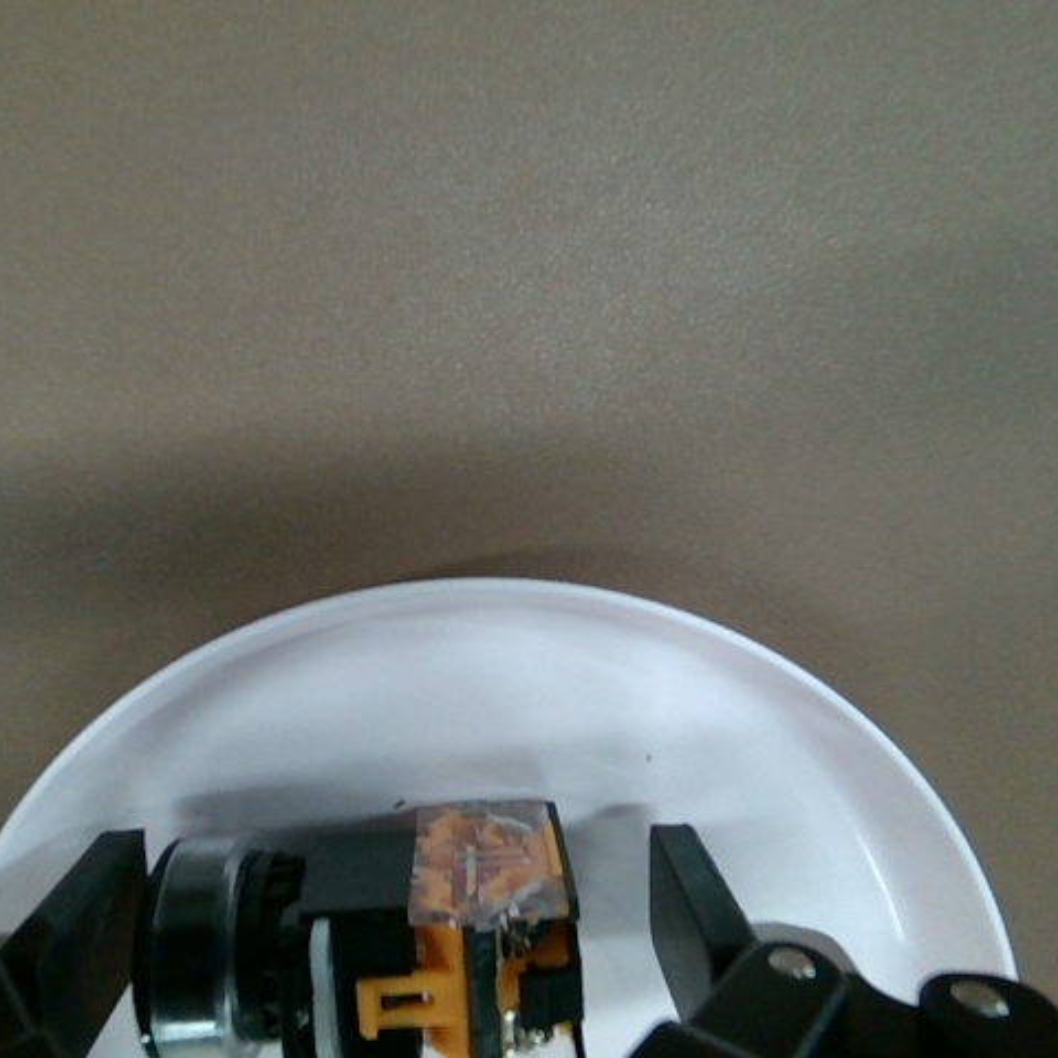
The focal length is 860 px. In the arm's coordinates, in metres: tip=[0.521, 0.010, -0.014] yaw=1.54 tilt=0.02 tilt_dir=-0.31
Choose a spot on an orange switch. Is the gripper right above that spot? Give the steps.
Orange switch: pixel (452, 918)
Spot straight below the gripper: (397, 843)
Offset right in the image: about 0.011 m
Offset up in the image: about 0.009 m (measured parallel to the ground, though from here the point appears below the landing spot)
Image right, in the arm's axes = (cos(yaw), sin(yaw)) = (cos(1.54), sin(1.54)) = (0.031, 1.000)
Image up, in the arm's axes = (-sin(yaw), cos(yaw)) = (-1.000, 0.031)
Move = offset right * image right + offset up * image up = 0.011 * (0.031, 1.000) + 0.009 * (-1.000, 0.031) = (-0.009, 0.011) m
Goal = tip + move = (0.521, 0.010) + (-0.009, 0.011) = (0.512, 0.021) m
Distance to move = sqrt((-0.009)^2 + 0.011^2) = 0.014 m
Lined up (within 0.02 m)? 0.014 < 0.02, so yes
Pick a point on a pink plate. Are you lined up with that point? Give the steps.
Pink plate: pixel (516, 673)
Spot straight below the gripper: (397, 843)
Offset right in the image: about 0.022 m
Offset up in the image: about 0.038 m
Image right, in the arm's axes = (cos(yaw), sin(yaw)) = (cos(1.54), sin(1.54)) = (0.031, 1.000)
Image up, in the arm's axes = (-sin(yaw), cos(yaw)) = (-1.000, 0.031)
Move = offset right * image right + offset up * image up = 0.022 * (0.031, 1.000) + 0.038 * (-1.000, 0.031) = (-0.037, 0.023) m
Goal = tip + move = (0.521, 0.010) + (-0.037, 0.023) = (0.484, 0.033) m
Distance to move = sqrt((-0.037)^2 + 0.023^2) = 0.044 m
Lined up (within 0.02 m)? 0.044 >= 0.02, so no
